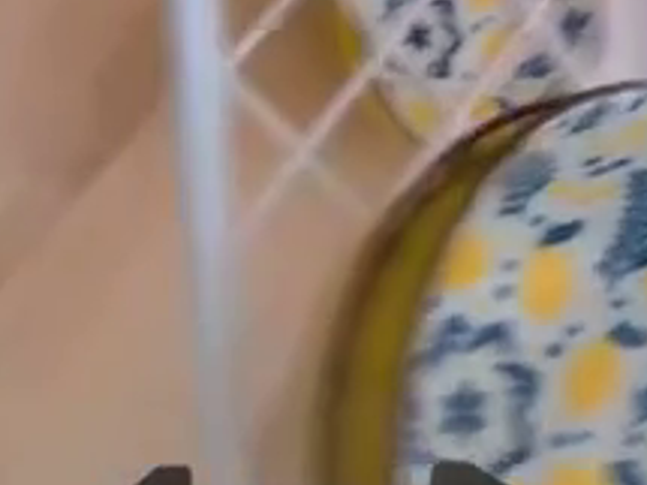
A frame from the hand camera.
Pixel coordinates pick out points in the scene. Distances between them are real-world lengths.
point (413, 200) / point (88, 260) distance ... 195mm.
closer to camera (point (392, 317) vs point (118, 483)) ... Point (392, 317).
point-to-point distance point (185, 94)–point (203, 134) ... 9mm.
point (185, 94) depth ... 201mm.
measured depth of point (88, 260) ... 339mm.
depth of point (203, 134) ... 201mm.
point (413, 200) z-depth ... 172mm.
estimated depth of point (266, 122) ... 375mm.
